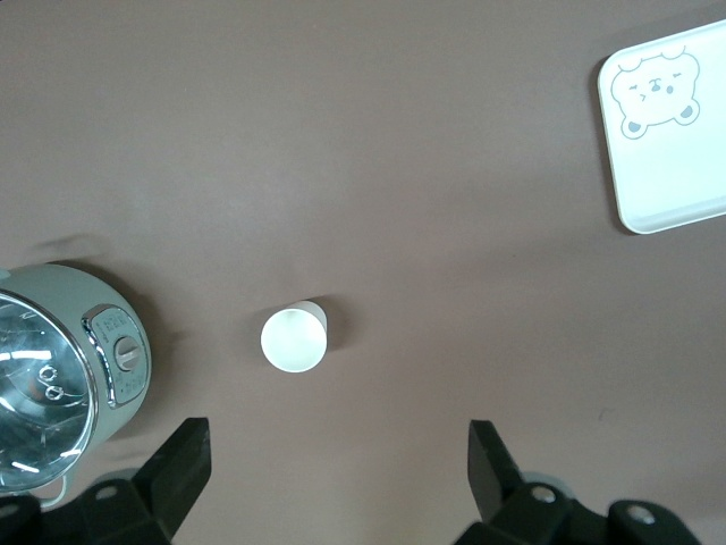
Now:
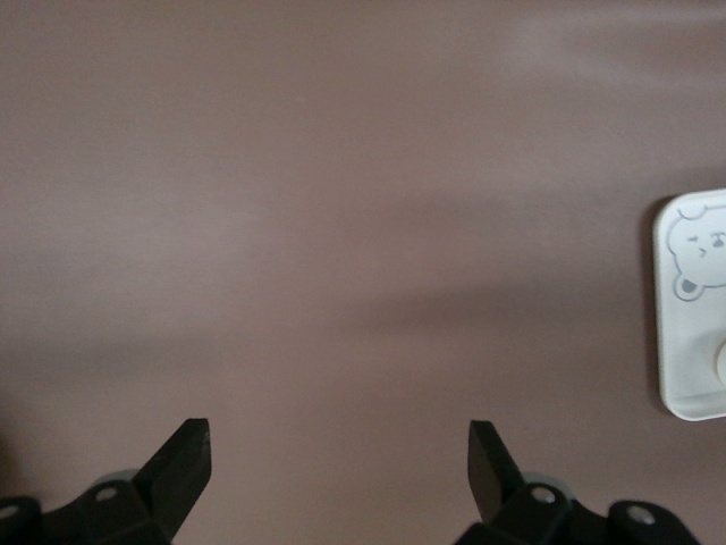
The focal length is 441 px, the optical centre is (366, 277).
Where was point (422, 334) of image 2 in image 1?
[424, 191]
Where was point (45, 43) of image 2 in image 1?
[138, 18]
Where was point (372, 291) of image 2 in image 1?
[383, 163]
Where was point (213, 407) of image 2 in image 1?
[282, 262]
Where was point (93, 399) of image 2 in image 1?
[201, 265]
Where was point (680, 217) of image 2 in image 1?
[619, 71]
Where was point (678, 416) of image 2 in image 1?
[638, 232]
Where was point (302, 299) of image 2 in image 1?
[333, 175]
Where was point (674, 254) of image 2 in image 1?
[618, 102]
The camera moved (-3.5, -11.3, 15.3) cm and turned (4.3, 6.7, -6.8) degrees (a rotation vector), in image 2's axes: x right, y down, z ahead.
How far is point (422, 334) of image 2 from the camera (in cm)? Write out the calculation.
Same point in image 1: (424, 191)
Lens distortion: small
With the camera's turn undone = (424, 191) rotated by (-4.3, -6.7, 6.8) degrees = (379, 230)
Disparity in y = 230 - 334 = -104 px
Pixels from centre = 230 - 277 = -47 px
Depth = (focal length * move down - pixels from centre * move ahead) / disparity = (441 * (-11.3) - (-47) * 15.3) / (-104) = (-4983.3 - (-719.1)) / (-104) = -4264.2 / (-104) = 41.0 cm
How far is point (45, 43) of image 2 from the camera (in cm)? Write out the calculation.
Same point in image 1: (138, 18)
Lens distortion: small
With the camera's turn undone = (138, 18) rotated by (-4.3, -6.7, 6.8) degrees = (112, 17)
Disparity in x = 112 - 45 = 67 px
Pixels from centre = 112 - 366 = -254 px
Depth = (focal length * move right - pixels from centre * move ahead) / disparity = (441 * (-3.5) - (-254) * 15.3) / 67 = (-1543.5 - (-3886.2)) / 67 = 2342.7 / 67 = 35.0 cm
